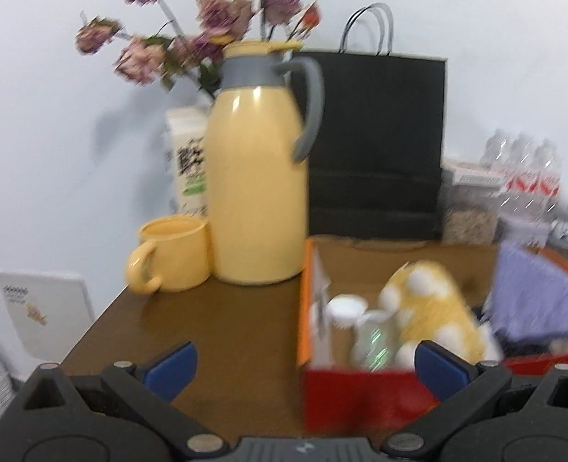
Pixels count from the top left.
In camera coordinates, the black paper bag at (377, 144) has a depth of 52.6 cm.
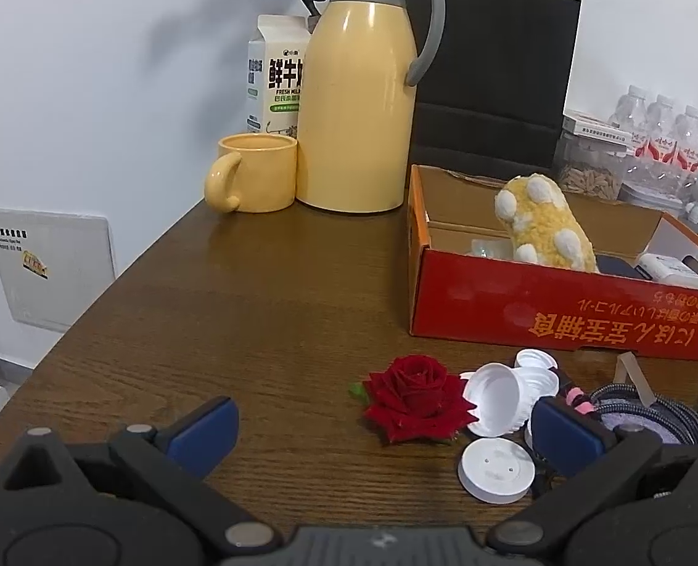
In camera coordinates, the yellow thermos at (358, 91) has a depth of 47.7 cm.
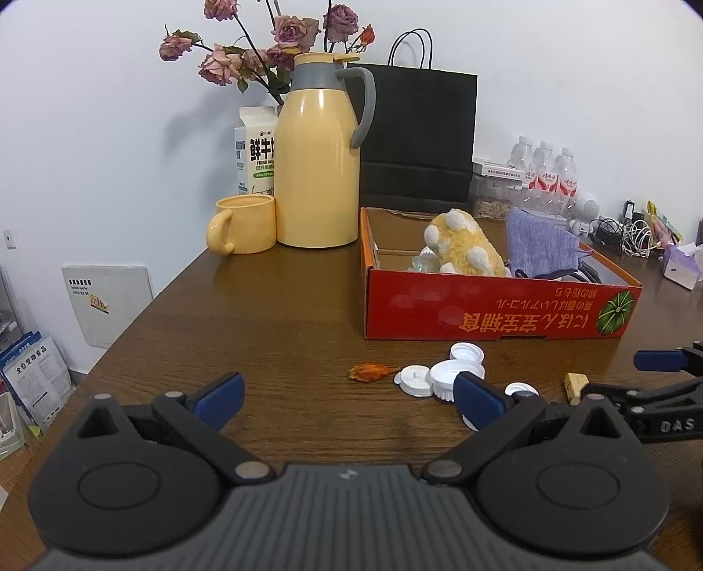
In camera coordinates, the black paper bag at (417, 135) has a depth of 56.4 cm.
